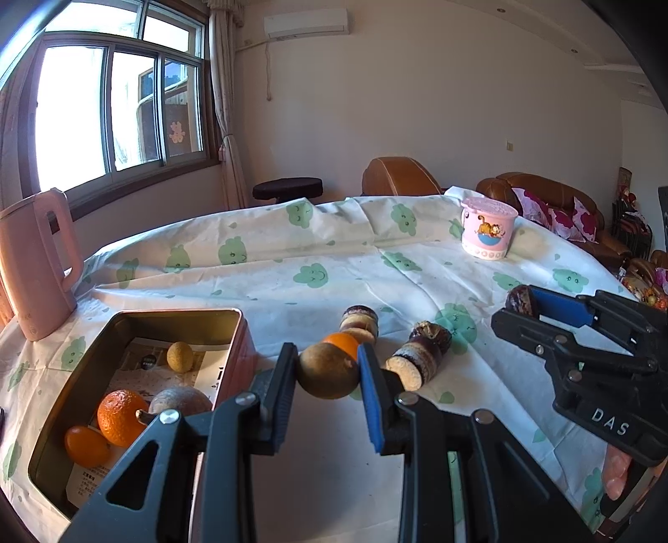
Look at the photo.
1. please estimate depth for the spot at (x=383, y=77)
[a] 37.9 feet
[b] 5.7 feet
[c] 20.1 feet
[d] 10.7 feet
[b] 5.7 feet
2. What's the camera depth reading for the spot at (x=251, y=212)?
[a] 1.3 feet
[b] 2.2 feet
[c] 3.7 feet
[a] 1.3 feet
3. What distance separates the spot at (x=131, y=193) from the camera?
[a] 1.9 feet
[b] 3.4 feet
[b] 3.4 feet
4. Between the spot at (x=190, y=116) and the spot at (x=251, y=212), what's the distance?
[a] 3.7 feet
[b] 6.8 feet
[b] 6.8 feet
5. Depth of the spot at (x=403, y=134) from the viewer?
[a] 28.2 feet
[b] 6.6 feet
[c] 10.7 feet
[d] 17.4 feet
[b] 6.6 feet
